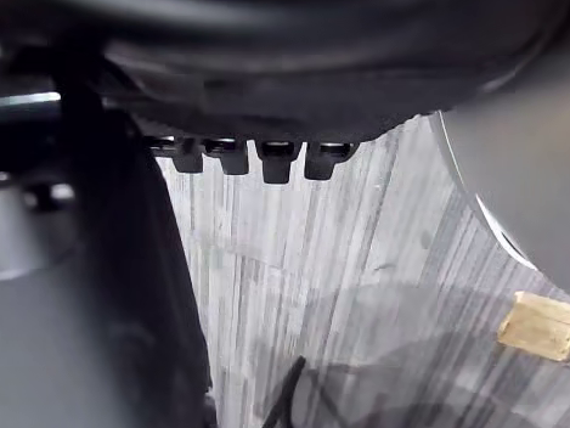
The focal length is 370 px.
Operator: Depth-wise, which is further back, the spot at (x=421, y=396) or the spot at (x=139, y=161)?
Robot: The spot at (x=421, y=396)
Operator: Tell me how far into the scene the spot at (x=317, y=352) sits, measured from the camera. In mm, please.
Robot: 868 millimeters
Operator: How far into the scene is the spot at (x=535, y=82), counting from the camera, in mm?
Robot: 86 millimeters
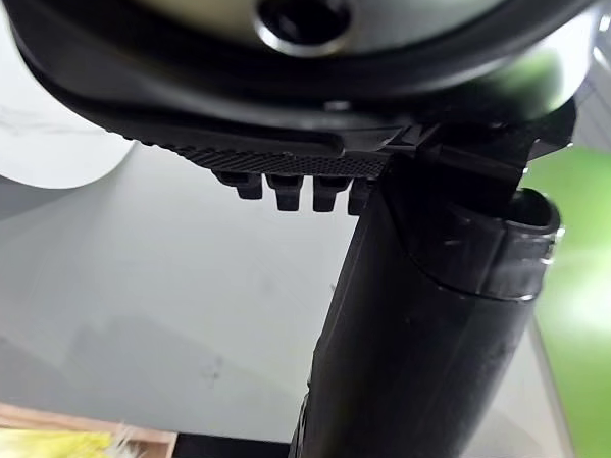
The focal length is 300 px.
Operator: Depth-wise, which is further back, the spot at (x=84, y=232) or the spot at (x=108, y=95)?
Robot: The spot at (x=84, y=232)
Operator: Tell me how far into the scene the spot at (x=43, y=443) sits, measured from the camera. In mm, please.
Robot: 258 millimeters
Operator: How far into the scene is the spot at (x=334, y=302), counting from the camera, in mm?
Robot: 67 millimeters
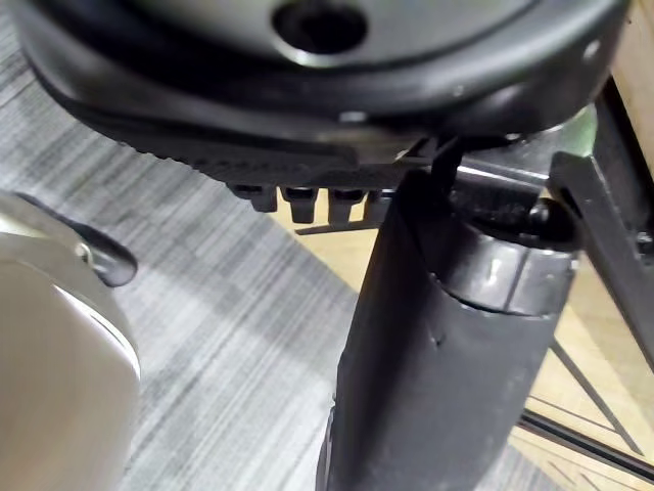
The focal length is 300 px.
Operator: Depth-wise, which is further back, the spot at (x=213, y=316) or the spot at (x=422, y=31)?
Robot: The spot at (x=213, y=316)
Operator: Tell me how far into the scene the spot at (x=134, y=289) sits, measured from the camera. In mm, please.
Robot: 547 millimeters
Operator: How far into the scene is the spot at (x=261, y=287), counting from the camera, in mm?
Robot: 649 millimeters
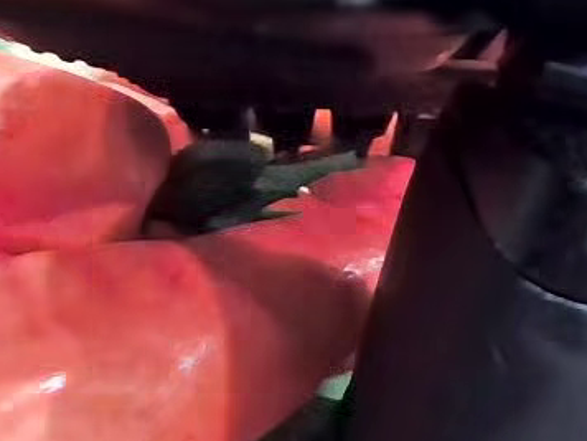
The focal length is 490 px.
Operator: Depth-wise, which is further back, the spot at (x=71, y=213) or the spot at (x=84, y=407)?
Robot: The spot at (x=71, y=213)
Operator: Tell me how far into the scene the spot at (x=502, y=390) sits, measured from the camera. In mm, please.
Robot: 47 millimeters
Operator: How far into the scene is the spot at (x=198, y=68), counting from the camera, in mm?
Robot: 63 millimeters
